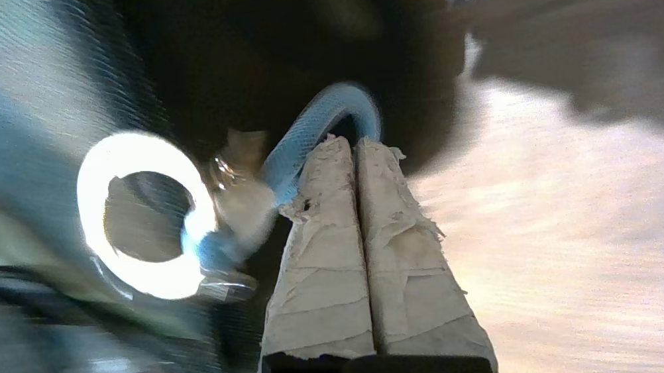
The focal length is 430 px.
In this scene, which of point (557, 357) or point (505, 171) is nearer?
point (505, 171)

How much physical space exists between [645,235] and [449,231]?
0.357ft

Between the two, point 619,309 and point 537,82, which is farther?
point 619,309

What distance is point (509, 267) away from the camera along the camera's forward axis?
0.300 m

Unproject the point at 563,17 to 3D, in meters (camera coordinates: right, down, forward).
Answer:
(0.105, -0.077, 0.198)

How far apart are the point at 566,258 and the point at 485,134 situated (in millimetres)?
100

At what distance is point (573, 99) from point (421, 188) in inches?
4.01

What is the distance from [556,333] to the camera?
319 mm

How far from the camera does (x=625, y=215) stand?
0.797 feet

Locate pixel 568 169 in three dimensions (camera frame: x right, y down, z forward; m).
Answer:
(0.129, -0.010, 0.240)

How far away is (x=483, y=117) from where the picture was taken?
0.241 m

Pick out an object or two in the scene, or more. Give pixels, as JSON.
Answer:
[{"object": "pale blue zipper cord", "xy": [314, 130]}]

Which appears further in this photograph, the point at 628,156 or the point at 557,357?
the point at 557,357

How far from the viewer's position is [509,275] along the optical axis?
0.996ft

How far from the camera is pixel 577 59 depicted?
206mm

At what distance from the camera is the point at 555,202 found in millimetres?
255

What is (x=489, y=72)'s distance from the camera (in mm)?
226

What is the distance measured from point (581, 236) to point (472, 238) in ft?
0.208
